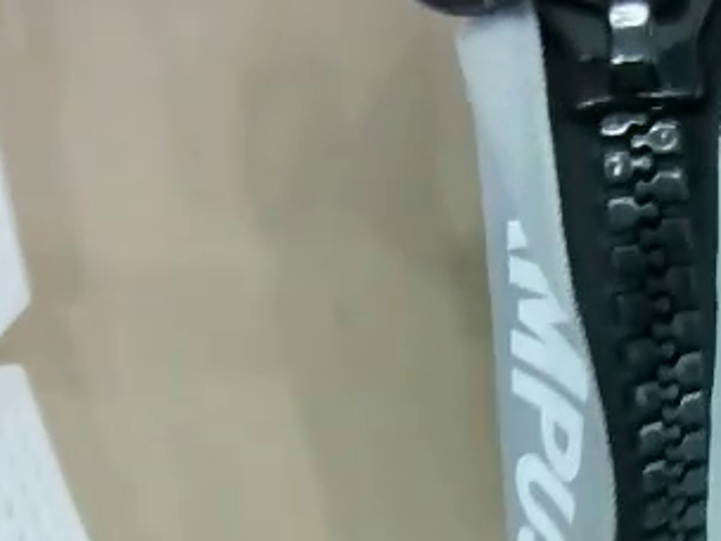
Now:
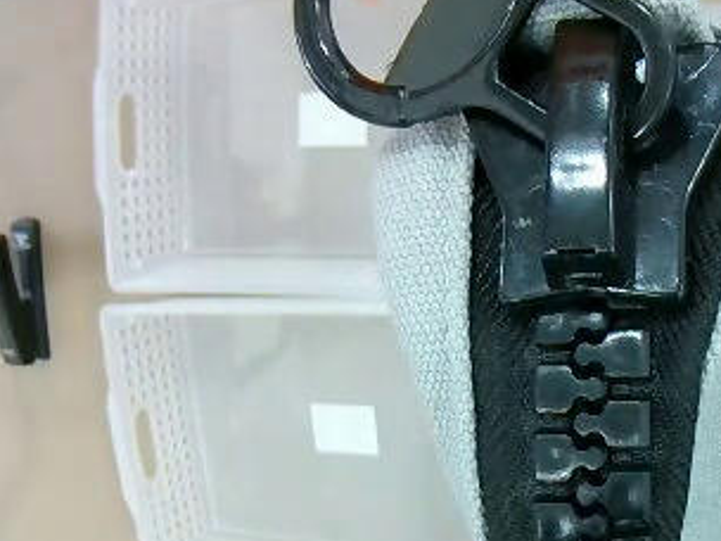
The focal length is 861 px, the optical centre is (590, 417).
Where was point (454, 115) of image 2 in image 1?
moved
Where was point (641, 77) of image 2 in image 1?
moved
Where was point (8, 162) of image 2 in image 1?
out of view
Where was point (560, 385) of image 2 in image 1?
moved
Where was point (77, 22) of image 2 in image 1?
out of view
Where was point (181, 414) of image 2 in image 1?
out of view
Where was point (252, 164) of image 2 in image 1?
out of view
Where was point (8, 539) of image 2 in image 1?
out of view
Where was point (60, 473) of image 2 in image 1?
out of view
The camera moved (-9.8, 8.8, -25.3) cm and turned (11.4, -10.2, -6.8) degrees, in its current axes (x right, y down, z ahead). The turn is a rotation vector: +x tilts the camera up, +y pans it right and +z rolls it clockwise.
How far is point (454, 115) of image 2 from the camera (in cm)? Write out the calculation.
Same point in image 1: it moved, so can't triangulate
Depth by eye ~ 10.1 cm
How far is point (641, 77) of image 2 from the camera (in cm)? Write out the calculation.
Same point in image 1: it moved, so can't triangulate
Depth by eye ~ 9.7 cm
